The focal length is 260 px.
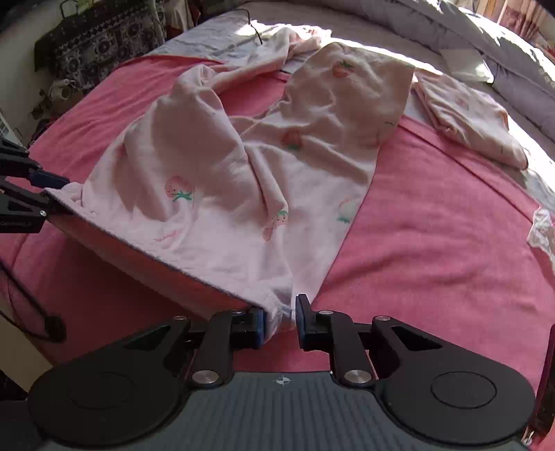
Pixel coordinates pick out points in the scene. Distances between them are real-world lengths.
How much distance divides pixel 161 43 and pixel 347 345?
5.502 feet

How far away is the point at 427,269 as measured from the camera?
0.216m

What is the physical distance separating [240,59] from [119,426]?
503mm

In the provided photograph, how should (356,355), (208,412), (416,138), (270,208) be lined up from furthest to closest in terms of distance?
1. (416,138)
2. (270,208)
3. (356,355)
4. (208,412)

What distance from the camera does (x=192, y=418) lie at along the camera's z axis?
4.1cm

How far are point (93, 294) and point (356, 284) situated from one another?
23.5 cm

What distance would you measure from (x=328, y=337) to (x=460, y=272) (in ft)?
0.691

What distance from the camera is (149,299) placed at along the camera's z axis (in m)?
0.190

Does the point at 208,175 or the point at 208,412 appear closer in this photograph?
the point at 208,412

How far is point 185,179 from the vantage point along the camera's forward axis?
0.756 ft

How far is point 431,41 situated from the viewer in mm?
493

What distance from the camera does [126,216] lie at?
0.207 metres

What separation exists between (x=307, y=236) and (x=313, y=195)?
0.040m

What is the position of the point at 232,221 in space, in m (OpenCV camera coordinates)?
(-0.040, -0.012, 0.200)

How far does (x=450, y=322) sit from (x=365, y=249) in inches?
4.34

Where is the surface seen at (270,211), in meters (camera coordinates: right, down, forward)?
(-0.011, -0.021, 0.208)

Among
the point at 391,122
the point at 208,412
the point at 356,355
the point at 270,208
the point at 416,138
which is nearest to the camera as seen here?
the point at 208,412

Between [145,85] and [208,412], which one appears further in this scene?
[145,85]

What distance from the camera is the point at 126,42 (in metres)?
0.873

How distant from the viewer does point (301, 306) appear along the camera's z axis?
0.366 feet

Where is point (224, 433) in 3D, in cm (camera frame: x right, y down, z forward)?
(-1.1, 3.7, 3.8)

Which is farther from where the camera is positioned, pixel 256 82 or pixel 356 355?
pixel 256 82

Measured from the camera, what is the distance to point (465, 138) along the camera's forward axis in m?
0.294
